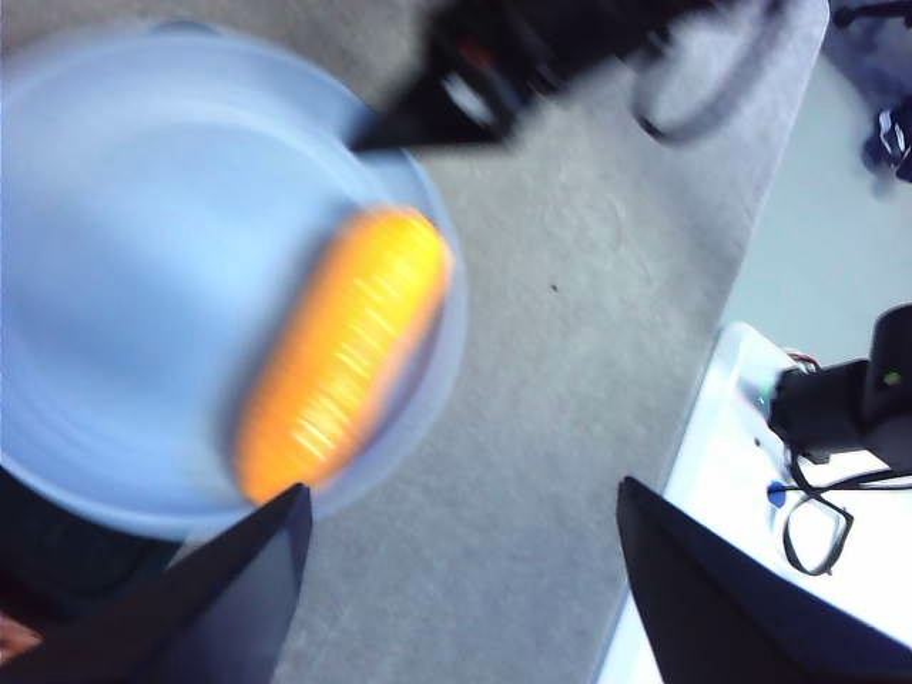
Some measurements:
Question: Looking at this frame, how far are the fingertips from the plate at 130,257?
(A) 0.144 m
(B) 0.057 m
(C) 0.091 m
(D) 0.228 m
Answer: (D) 0.228 m

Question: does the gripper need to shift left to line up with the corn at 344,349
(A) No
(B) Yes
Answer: (B) Yes

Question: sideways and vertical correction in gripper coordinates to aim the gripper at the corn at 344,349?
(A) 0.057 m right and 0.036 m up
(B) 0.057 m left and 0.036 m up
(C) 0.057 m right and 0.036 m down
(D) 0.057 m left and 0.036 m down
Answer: (D) 0.057 m left and 0.036 m down

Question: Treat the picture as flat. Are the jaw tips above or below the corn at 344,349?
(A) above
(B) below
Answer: (B) below

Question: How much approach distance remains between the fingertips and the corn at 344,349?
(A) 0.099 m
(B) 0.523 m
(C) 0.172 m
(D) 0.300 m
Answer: (C) 0.172 m

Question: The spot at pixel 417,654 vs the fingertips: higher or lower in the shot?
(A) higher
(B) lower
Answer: (B) lower

